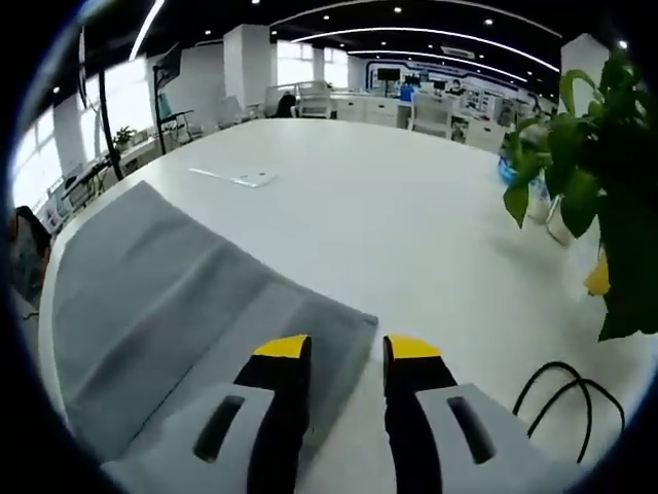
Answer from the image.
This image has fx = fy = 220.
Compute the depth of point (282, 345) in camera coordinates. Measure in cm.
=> 9.1 cm
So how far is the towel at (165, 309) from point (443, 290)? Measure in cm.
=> 25.4 cm
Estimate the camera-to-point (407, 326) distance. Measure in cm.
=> 14.7 cm
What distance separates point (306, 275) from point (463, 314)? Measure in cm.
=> 13.7 cm
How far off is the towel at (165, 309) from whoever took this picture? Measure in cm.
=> 14.7 cm
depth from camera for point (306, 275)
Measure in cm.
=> 18.6 cm
